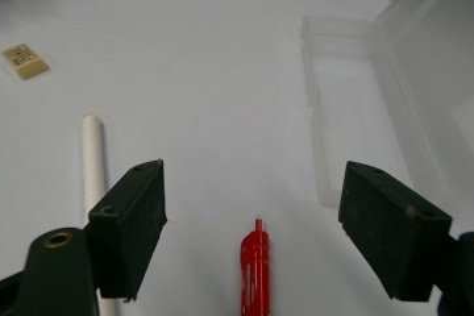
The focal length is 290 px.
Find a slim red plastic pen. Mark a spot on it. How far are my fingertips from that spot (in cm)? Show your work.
Where the fingertips would meet: at (247, 174), depth ≈ 11.2 cm
Slim red plastic pen: at (256, 270), depth ≈ 15.2 cm
Ahead = object depth − fingertip depth = 15.2 − 11.2 = 4.0 cm
Right of the fingertips ≈ 0.8 cm
Down from the fingertips ≈ 5.3 cm
Total distance = √(ahead² + right² + down²) = √(4.0² + 0.8² + 5.3²) = 6.7 cm
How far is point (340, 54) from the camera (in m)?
0.288
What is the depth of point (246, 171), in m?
0.200
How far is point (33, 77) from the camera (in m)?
0.254
